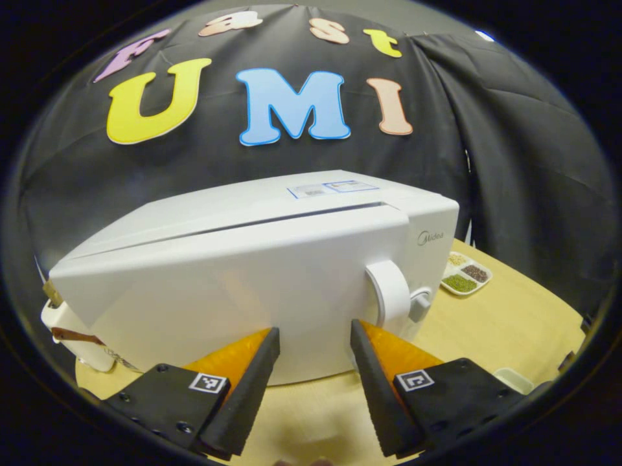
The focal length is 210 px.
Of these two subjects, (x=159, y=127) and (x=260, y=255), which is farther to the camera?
(x=159, y=127)

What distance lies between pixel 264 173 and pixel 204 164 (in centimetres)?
17.7

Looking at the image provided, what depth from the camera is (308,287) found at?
0.455ft

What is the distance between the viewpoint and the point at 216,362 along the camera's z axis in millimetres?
84

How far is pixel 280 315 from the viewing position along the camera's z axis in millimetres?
143

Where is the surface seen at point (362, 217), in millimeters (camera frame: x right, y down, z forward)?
(36, -13, 141)

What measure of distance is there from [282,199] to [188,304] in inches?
5.28

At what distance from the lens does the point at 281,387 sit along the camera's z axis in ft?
0.700

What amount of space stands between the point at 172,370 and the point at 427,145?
991 millimetres

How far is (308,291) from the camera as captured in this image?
14.0 centimetres

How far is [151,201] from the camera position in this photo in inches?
17.34

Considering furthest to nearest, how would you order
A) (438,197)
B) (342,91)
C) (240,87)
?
(342,91)
(240,87)
(438,197)

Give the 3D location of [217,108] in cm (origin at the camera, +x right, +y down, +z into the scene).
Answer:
(-26.5, -40.4, 44.2)

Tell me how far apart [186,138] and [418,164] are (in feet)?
2.707

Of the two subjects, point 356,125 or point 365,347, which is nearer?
point 365,347

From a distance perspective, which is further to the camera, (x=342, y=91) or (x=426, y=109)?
(x=426, y=109)

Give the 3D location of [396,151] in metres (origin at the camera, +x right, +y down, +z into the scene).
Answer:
(0.321, -0.354, 0.679)

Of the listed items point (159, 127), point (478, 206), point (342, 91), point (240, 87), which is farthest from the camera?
point (478, 206)

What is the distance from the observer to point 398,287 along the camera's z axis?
0.132 m

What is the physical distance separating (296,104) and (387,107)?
363 mm

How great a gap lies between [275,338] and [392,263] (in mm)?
108

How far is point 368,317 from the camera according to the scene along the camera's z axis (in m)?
0.168

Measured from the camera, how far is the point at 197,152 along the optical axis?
1.530 ft
